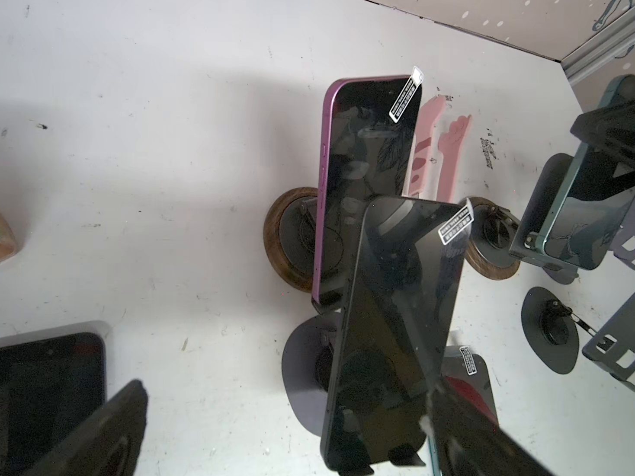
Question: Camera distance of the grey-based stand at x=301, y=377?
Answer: 9.1in.

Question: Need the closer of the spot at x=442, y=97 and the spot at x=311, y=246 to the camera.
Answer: The spot at x=311, y=246.

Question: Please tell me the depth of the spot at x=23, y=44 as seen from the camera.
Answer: 8.3in.

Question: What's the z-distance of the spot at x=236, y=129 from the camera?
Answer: 10.7in.

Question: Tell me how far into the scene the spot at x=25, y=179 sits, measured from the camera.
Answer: 7.4in.

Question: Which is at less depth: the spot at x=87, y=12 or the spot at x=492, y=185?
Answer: The spot at x=87, y=12.

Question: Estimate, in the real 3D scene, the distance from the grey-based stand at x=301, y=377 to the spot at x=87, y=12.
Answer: 14.1in.

